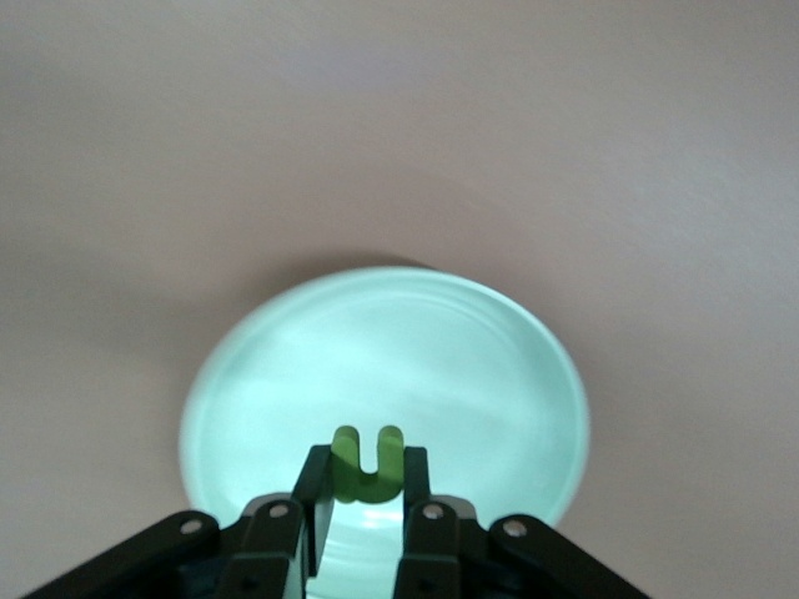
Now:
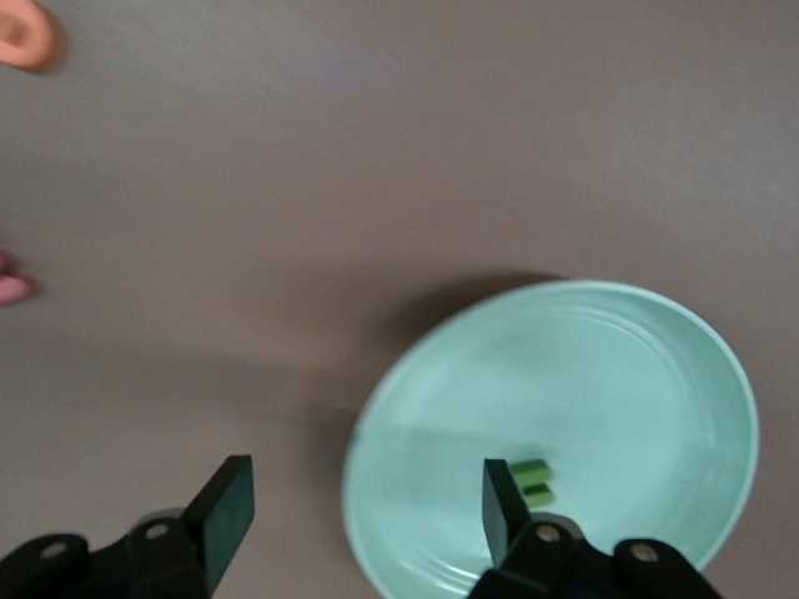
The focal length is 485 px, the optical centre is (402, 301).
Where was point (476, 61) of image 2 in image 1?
[363, 37]
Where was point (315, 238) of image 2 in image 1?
[184, 183]
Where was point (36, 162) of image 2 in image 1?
out of view
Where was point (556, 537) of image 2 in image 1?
on the gripper
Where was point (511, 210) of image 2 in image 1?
[381, 189]
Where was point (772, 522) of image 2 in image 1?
[593, 523]
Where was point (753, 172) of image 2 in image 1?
[616, 196]
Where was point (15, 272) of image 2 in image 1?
out of view
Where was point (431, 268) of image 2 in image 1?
[297, 232]
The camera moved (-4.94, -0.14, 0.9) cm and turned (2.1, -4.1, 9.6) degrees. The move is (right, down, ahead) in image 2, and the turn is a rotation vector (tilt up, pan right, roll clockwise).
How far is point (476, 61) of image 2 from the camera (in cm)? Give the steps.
Same point in image 1: (363, 37)
Lens distortion: small
With the camera's turn undone = (363, 37) rotated by (-2.1, 4.1, -9.6) degrees = (357, 68)
Disparity in x = 357 − 476 = -119 px
Pixels from centre = 357 − 402 = -45 px
Depth = (focal length × move right − pixels from centre × move ahead) / disparity = (485 × (-4.94) − (-45) × 0.9) / (-119) = (-2395.9 − (-40.5)) / (-119) = -2355.4 / (-119) = 19.8 cm
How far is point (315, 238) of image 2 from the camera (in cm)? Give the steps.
Same point in image 1: (184, 183)
Lens distortion: small
With the camera's turn undone = (184, 183) rotated by (-2.1, 4.1, -9.6) degrees = (211, 238)
Disparity in x = 211 − 315 = -104 px
Pixels from centre = 211 − 402 = -191 px
Depth = (focal length × move right − pixels from centre × move ahead) / disparity = (485 × (-4.94) − (-191) × 0.9) / (-104) = (-2395.9 − (-171.9)) / (-104) = -2224 / (-104) = 21.4 cm
